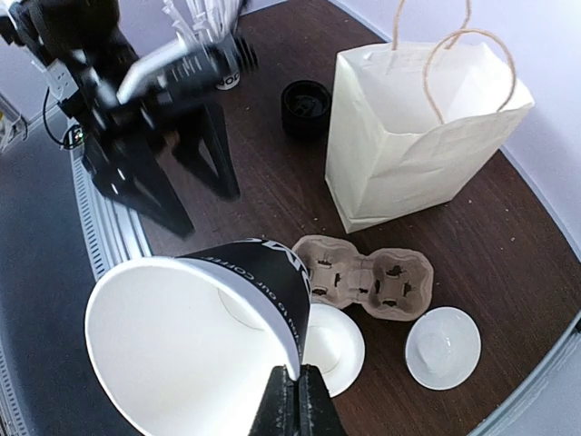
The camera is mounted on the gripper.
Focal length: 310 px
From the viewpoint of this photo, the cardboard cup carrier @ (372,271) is 43.2cm away.
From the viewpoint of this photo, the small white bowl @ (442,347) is 40.0cm away.
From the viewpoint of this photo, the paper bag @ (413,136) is 25.6cm away.
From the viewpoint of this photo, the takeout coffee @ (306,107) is 53.8cm away.
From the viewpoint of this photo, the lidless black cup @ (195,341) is 13.9cm away.
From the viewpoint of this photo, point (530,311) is 42.2cm away.
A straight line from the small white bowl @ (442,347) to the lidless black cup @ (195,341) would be 40.1cm long.
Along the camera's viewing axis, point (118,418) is 38.0cm out.
